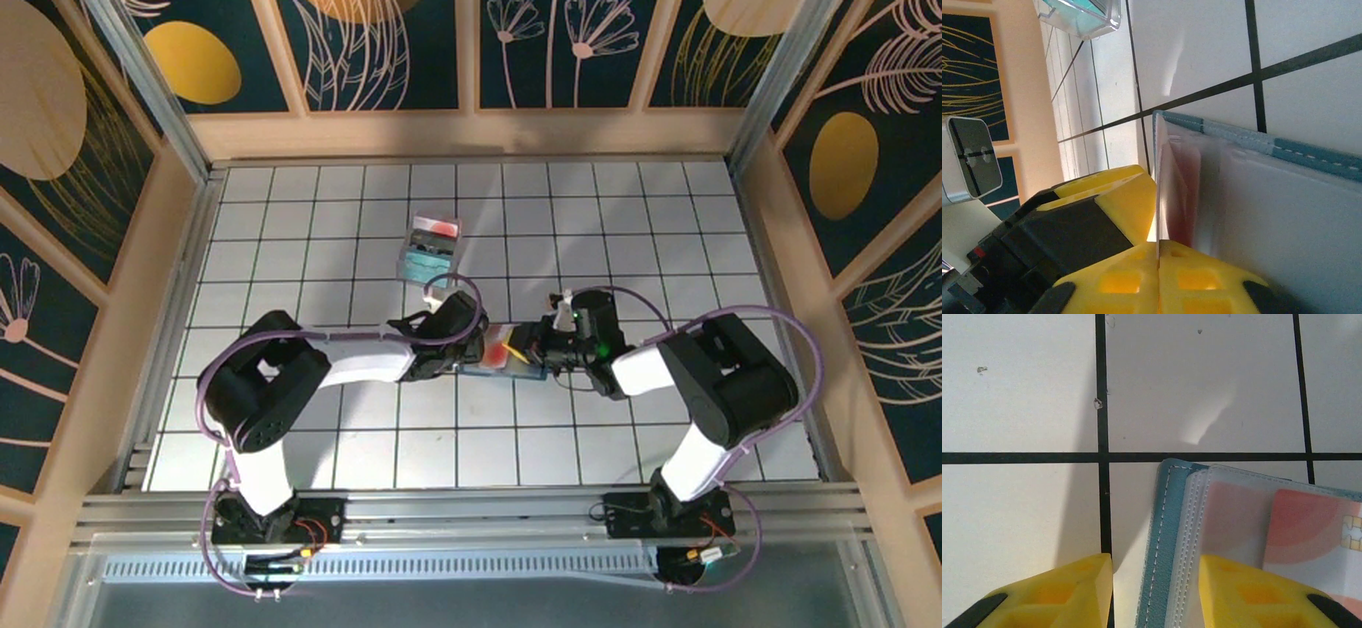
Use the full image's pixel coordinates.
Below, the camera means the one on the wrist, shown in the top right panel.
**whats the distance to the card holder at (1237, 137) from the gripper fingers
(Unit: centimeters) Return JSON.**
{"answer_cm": 5.3}

